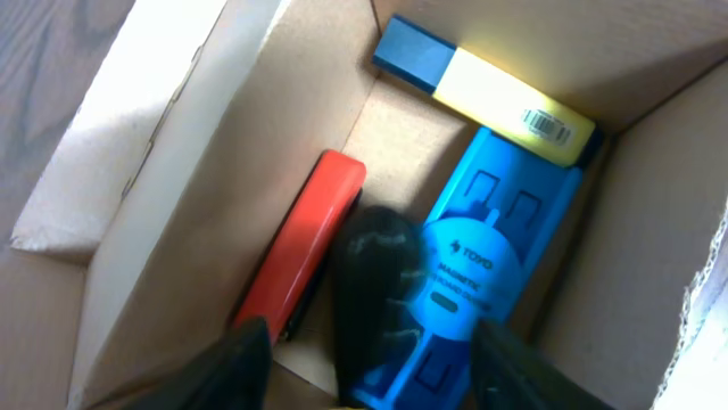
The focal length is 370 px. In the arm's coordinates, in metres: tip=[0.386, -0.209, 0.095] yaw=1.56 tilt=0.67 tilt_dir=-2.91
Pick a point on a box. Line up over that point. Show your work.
Box: pixel (281, 96)
Where the gripper would land: (393, 312)
Gap right in the picture ≈ -0.036 m
Gap up in the picture ≈ 0.082 m
Picture right, in the arm's axes = (cos(yaw), sin(yaw)) = (cos(1.56), sin(1.56)) = (0.011, 1.000)
Picture up, in the arm's axes = (-sin(yaw), cos(yaw)) = (-1.000, 0.011)
Move = gap right × picture right + gap up × picture up = -0.036 × (0.011, 1.000) + 0.082 × (-1.000, 0.011) = (-0.082, -0.035) m
Target = tip + move = (0.386, -0.209) + (-0.082, -0.035) = (0.304, -0.244) m
Length of the move = √((-0.082)² + (-0.035)²) = 0.089 m
Lined up to begin with (within 0.02 m)? 0.089 ≥ 0.02, so no
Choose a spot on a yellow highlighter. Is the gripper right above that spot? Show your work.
Yellow highlighter: pixel (463, 81)
Where the gripper would land: (393, 312)
Gap right in the picture ≈ 0.034 m
Gap up in the picture ≈ 0.102 m
Picture right, in the arm's axes = (cos(yaw), sin(yaw)) = (cos(1.56), sin(1.56)) = (0.011, 1.000)
Picture up, in the arm's axes = (-sin(yaw), cos(yaw)) = (-1.000, 0.011)
Move = gap right × picture right + gap up × picture up = 0.034 × (0.011, 1.000) + 0.102 × (-1.000, 0.011) = (-0.102, 0.035) m
Target = tip + move = (0.386, -0.209) + (-0.102, 0.035) = (0.284, -0.174) m
Length of the move = √((-0.102)² + 0.035²) = 0.108 m
Lined up (within 0.02 m)? 0.108 ≥ 0.02, so no
